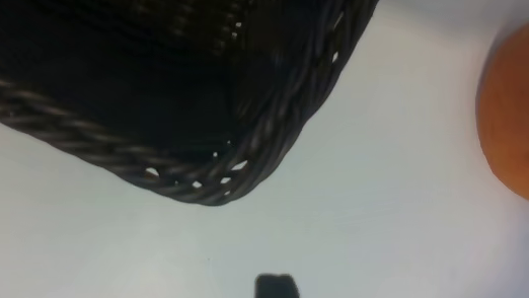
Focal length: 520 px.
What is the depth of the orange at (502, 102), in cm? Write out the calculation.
Actual size ≈ 6.4 cm
Endpoints: (502, 30), (502, 181)
Size in the image = 181 - 30 = 151 px
Distance = focal length · actual size / size in the image = 520 · 6.4 / 151 = 22.0 cm
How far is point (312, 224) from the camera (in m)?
0.229
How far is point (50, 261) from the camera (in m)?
0.235
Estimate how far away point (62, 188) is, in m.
0.233
